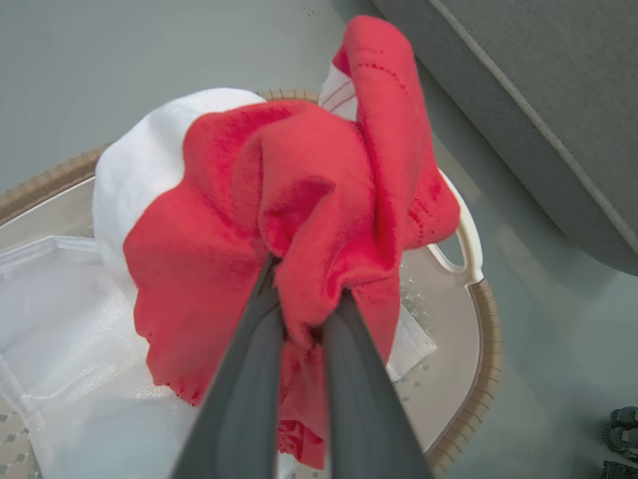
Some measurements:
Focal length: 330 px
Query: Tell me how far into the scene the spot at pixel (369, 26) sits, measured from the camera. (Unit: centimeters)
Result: 10.1cm
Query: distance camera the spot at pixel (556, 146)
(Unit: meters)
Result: 0.319m
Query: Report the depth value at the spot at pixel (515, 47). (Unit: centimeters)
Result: 29.5cm
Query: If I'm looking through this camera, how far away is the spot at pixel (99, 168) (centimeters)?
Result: 13.7cm
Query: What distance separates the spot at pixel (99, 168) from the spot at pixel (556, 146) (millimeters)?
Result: 378mm
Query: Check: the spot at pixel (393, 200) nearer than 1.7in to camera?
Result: no
